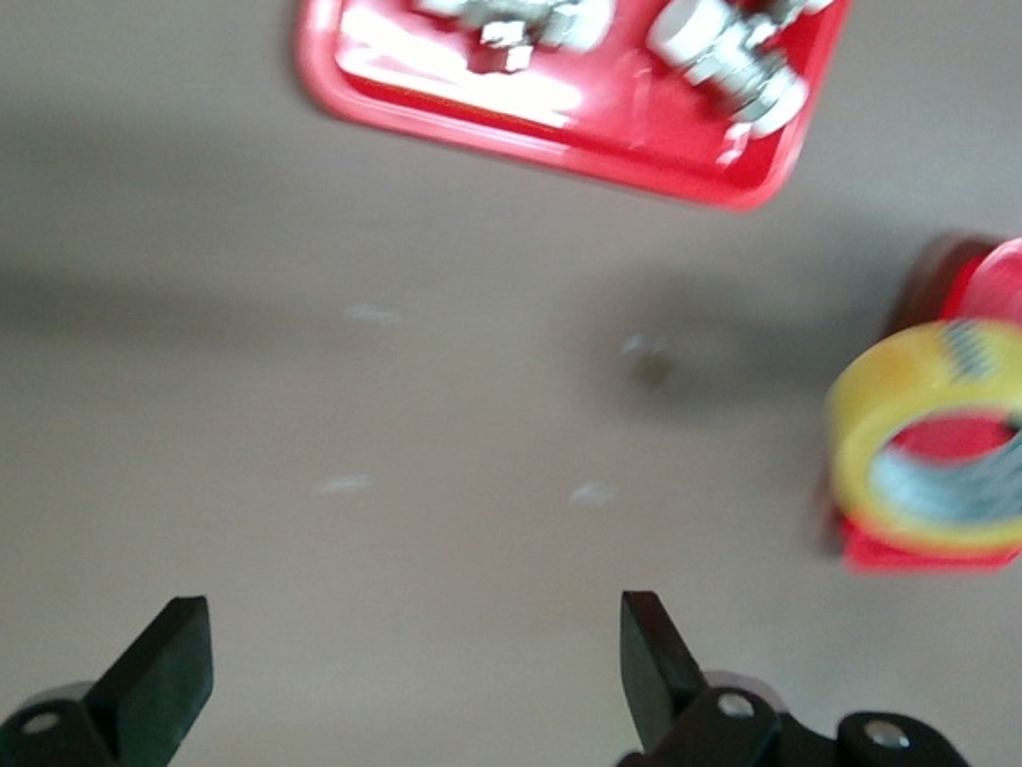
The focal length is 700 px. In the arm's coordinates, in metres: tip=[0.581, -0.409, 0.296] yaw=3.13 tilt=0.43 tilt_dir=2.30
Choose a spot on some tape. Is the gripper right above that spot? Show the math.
Tape: at (951, 367)
Where the gripper would land: (299, 263)
Gap right in the picture ≈ 0.320 m
Gap up in the picture ≈ -0.039 m
Picture right, in the arm's axes = (cos(yaw), sin(yaw)) = (cos(3.13), sin(3.13)) = (-1.000, 0.012)
Picture up, in the arm's axes = (-sin(yaw), cos(yaw)) = (-0.012, -1.000)
Move = gap right × picture right + gap up × picture up = 0.320 × (-1.000, 0.012) + (-0.039) × (-0.012, -1.000) = (-0.320, 0.043) m
New position = tip + move = (0.581, -0.409) + (-0.320, 0.043) = (0.261, -0.366) m
Distance to move = √((-0.320)² + 0.043²) = 0.323 m
Lined up (within 0.02 m)? 0.323 ≥ 0.02, so no
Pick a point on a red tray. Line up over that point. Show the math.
Red tray: at (611, 115)
Where the gripper would land: (299, 263)
Gap right in the picture ≈ 0.208 m
Gap up in the picture ≈ 0.078 m
Picture right, in the arm's axes = (cos(yaw), sin(yaw)) = (cos(3.13), sin(3.13)) = (-1.000, 0.012)
Picture up, in the arm's axes = (-sin(yaw), cos(yaw)) = (-0.012, -1.000)
Move = gap right × picture right + gap up × picture up = 0.208 × (-1.000, 0.012) + 0.078 × (-0.012, -1.000) = (-0.209, -0.076) m
New position = tip + move = (0.581, -0.409) + (-0.209, -0.076) = (0.372, -0.485) m
Distance to move = √((-0.209)² + (-0.076)²) = 0.222 m
Lined up already (within 0.02 m)? 0.222 ≥ 0.02, so no
